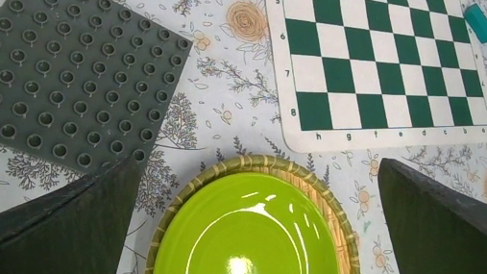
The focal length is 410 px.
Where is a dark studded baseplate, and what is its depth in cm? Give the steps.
Position in the image: (62, 89)
Edge pixels: (31, 154), (111, 0)
Span in pixels = √((111 - 31)² + (154 - 0)²) = 174 px
Physical span ≈ 12.4 cm
Distance from the camera = focal length · physical span / span in pixels = 410 · 12.4 / 174 = 29.2 cm
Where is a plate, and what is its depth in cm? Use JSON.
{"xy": [246, 262], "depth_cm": 30.7}
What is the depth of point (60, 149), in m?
0.267
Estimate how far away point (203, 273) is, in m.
0.288
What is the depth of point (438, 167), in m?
0.455
